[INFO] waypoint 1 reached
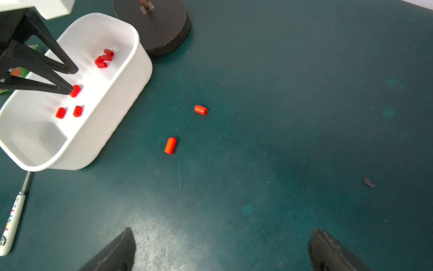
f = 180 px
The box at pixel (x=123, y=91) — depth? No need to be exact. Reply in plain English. Somewhere near 298 mm.
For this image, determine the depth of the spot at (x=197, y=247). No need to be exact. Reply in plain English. 235 mm.
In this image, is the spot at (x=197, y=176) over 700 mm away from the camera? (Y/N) N
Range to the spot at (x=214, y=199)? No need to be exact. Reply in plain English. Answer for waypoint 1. Roughly 251 mm.
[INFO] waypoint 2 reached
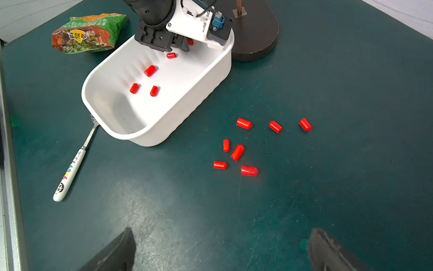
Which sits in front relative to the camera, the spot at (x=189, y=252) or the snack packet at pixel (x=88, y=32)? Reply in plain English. The spot at (x=189, y=252), I think.
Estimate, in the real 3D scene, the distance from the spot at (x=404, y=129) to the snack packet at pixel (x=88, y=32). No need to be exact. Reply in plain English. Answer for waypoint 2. approx 578 mm
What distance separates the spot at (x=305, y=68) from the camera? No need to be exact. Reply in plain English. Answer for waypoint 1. It's roughly 292 mm from the lens.
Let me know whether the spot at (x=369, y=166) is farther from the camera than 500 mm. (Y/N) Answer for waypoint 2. N
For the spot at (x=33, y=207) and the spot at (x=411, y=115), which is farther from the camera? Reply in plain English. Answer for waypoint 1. I think the spot at (x=33, y=207).
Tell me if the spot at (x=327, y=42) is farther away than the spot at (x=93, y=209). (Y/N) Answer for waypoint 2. Y
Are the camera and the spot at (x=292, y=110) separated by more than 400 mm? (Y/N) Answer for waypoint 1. N
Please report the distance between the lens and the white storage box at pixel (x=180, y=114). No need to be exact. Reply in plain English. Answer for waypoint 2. About 301 mm.
